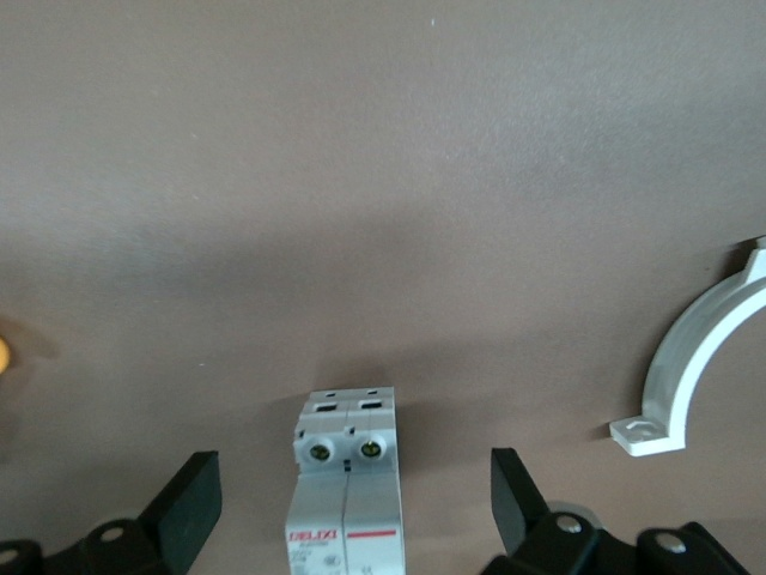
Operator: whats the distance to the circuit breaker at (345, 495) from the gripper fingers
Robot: 1.3cm
